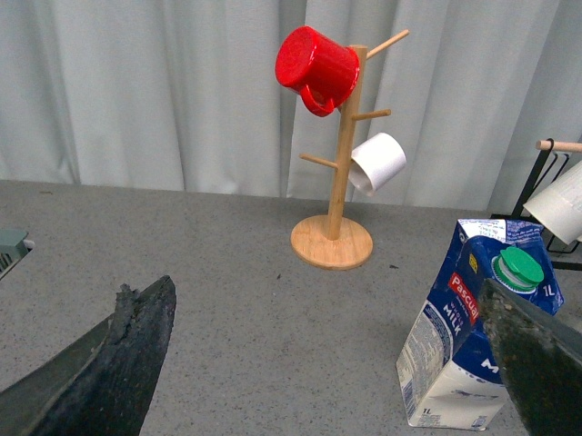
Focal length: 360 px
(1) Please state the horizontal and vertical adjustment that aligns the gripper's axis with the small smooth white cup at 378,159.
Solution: 11.1 centimetres to the right, then 10.5 centimetres down
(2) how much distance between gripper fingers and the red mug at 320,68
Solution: about 32.9 centimetres
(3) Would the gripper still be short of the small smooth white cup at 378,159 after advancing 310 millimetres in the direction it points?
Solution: yes
